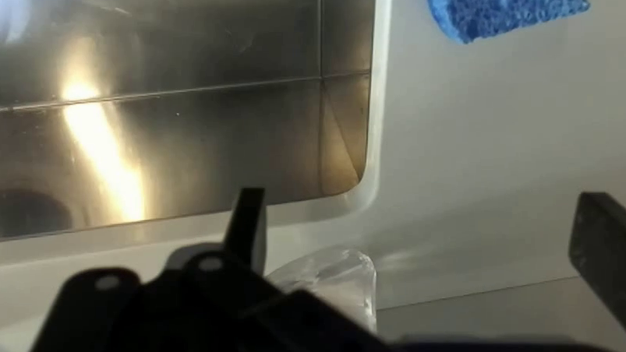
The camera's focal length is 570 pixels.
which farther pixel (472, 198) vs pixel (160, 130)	pixel (160, 130)
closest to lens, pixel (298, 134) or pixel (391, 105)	pixel (391, 105)
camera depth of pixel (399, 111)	303 mm
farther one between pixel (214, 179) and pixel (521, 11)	pixel (214, 179)
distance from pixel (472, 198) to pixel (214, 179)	175 mm
